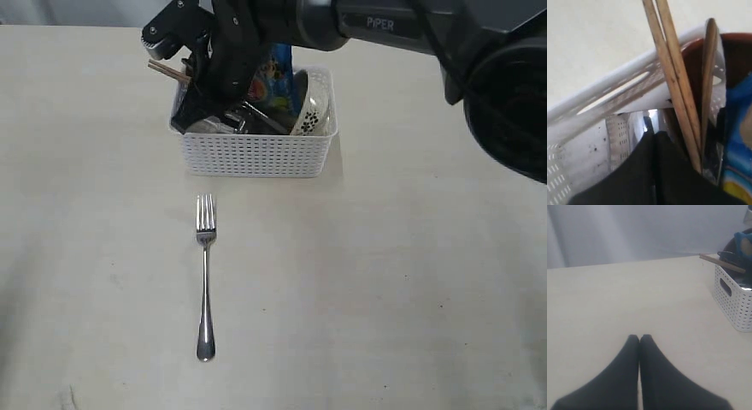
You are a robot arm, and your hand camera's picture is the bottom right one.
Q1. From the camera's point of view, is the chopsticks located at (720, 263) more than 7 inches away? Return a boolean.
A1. True

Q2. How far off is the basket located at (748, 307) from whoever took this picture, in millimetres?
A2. Roughly 358 millimetres

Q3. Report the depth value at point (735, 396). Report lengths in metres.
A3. Roughly 0.308 metres

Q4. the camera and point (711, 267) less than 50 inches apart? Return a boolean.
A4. True

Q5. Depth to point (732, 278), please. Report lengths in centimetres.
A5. Roughly 38.3 centimetres

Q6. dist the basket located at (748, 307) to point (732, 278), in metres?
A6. Roughly 0.060 metres

